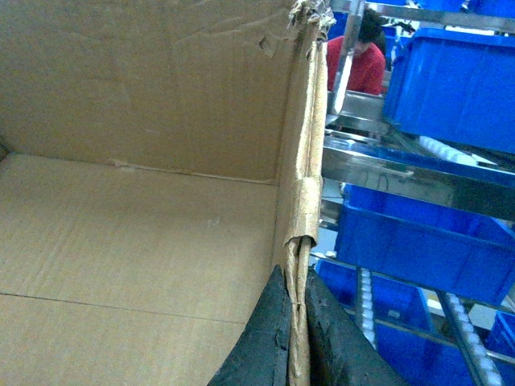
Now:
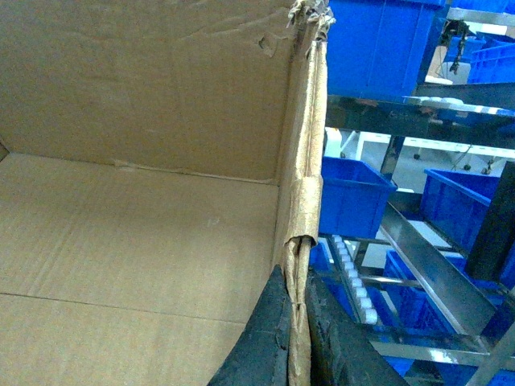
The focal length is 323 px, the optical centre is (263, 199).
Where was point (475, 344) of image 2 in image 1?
out of view
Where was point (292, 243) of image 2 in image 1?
moved
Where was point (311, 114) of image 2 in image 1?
moved
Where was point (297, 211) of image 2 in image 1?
moved
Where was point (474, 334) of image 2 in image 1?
out of view
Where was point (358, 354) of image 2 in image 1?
on the gripper
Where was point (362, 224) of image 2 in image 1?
[481, 286]
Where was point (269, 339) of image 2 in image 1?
on the gripper
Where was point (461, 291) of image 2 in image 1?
out of view
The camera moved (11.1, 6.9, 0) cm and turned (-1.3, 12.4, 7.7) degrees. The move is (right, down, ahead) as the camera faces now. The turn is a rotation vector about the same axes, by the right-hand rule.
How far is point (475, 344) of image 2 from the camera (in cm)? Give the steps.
Match in image 1: out of view, so can't triangulate
Estimated depth: about 58.5 cm
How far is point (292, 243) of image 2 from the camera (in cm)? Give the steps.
Match in image 1: it moved, so can't triangulate
Estimated depth: about 9.4 cm
